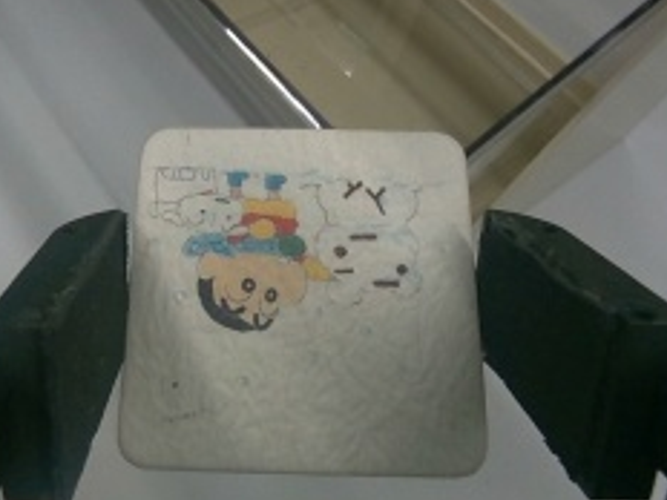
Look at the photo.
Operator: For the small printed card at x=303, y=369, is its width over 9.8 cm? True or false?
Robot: false
